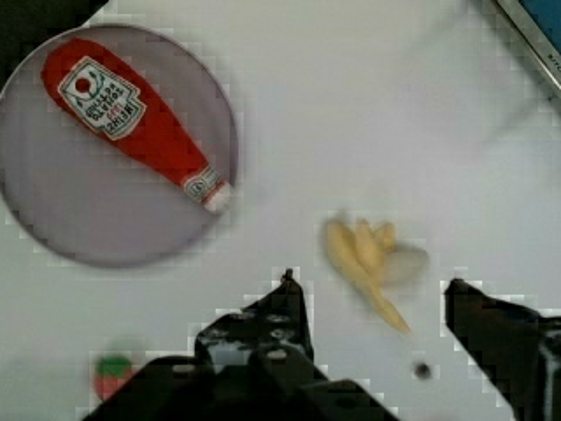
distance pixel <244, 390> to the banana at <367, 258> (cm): 47.4
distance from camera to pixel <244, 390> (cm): 10.6
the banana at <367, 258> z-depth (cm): 56.9
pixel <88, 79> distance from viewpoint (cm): 49.9
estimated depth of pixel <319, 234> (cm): 57.3
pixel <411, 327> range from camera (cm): 57.2
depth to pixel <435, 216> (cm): 57.4
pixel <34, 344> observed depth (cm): 56.4
